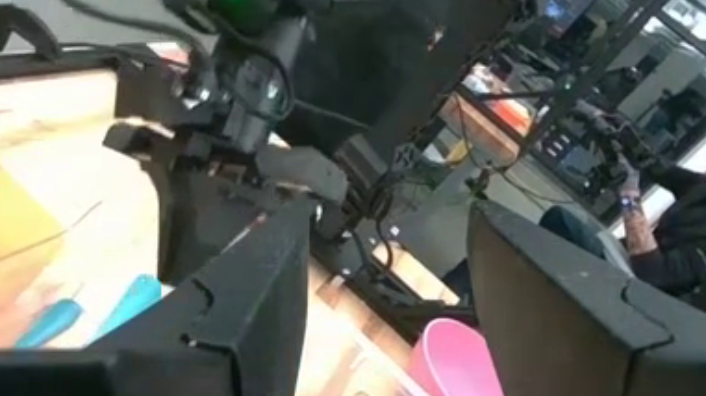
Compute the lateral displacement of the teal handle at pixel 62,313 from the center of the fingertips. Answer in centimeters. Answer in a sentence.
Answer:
Measured left/right from the fingertips, the teal handle at pixel 62,313 sits 23.3 centimetres to the left.
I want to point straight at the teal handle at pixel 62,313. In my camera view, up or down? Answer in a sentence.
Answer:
Judging by the wrist camera, the tool tip reaches alignment with the teal handle at pixel 62,313 by moving down.
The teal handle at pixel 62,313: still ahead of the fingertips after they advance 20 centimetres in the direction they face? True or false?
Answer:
true
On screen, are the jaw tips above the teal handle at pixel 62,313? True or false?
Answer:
True.
